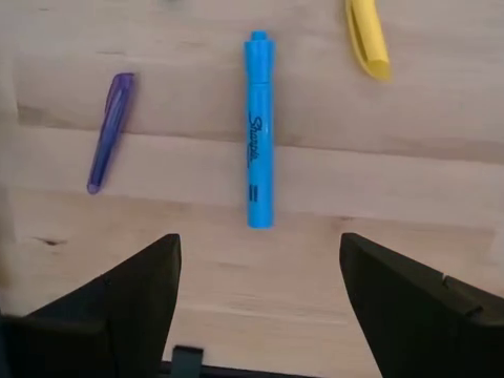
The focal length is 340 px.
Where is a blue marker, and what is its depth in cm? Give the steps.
Location: (257, 128)
Edges: (259, 30), (259, 228)
Size in the image = 228 - 30 = 198 px
True size ≈ 12.2 cm
Distance from the camera = focal length × true size / size in the image = 340 × 12.2 / 198 = 20.9 cm
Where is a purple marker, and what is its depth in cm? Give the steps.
Location: (109, 132)
Edges: (99, 190), (126, 72)
Size in the image = √((126 - 99)² + (190 - 72)²) = 121 px
True size ≈ 8.4 cm
Distance from the camera = focal length × true size / size in the image = 340 × 8.4 / 121 = 23.6 cm
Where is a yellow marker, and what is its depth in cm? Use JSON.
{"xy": [368, 38], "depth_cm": 19.3}
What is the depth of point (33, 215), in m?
0.256
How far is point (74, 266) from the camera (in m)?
0.270
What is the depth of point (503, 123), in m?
0.211
